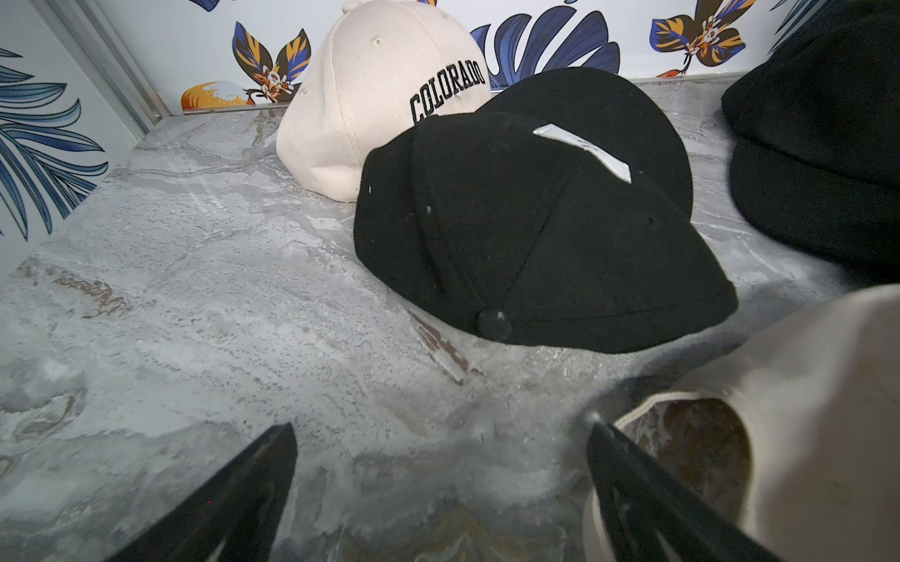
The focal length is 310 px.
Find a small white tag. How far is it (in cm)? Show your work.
Pixel: (548, 131)
Opposite edges: (541, 127), (630, 173)
Size in pixels = √((630 − 541)² + (173 − 127)²) = 100 px
Physical size ≈ 4.6 cm
Depth = focal length × physical size / size in pixels = 310 × 4.6 / 100 = 14.3 cm
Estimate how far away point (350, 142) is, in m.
0.218
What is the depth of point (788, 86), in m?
0.246
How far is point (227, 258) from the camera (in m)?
0.217
